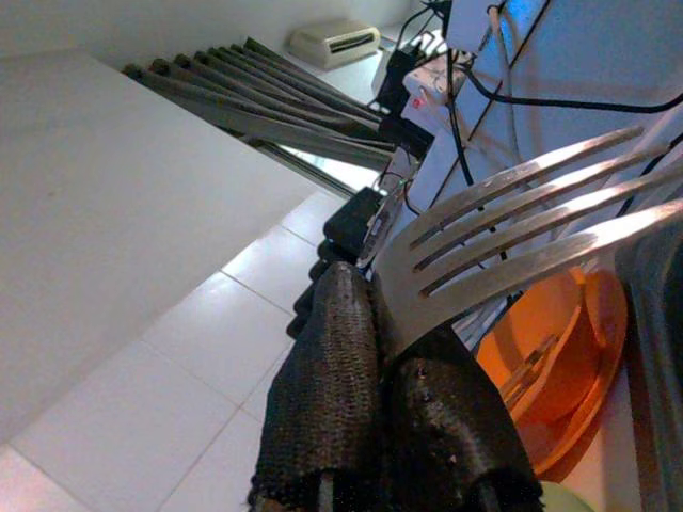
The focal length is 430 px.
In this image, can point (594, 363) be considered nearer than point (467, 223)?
No

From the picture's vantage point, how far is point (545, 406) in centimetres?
33.5

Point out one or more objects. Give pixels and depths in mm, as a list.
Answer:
- slotted metal spatula [513,230]: 77 mm

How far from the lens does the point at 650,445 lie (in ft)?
0.87

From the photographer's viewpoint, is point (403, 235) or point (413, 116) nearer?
point (403, 235)

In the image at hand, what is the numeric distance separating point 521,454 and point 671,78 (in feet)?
1.59

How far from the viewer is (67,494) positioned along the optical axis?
0.75 meters

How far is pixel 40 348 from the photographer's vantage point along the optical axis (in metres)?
0.89

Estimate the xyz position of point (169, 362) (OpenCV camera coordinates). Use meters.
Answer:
(-0.380, 0.251, 0.941)

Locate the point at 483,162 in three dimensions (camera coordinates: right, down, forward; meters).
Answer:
(0.178, -0.107, 0.524)

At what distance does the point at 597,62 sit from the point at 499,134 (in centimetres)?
11.7

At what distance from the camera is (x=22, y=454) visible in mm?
770

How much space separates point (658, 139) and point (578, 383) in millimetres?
273

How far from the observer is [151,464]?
80.6cm

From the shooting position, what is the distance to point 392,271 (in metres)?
0.08

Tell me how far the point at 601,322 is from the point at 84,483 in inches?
34.39

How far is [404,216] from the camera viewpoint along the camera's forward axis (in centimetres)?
59.7

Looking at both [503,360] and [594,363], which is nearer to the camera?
[594,363]
